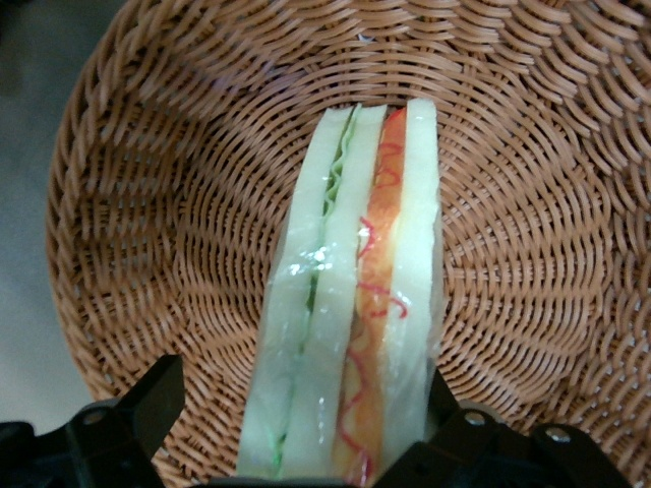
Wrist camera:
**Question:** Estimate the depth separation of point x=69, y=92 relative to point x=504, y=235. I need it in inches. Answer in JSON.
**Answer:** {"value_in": 1.4}

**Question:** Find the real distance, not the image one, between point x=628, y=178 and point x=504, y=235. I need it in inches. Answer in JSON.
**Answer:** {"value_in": 2.0}

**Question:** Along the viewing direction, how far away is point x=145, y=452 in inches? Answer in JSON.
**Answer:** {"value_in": 3.5}

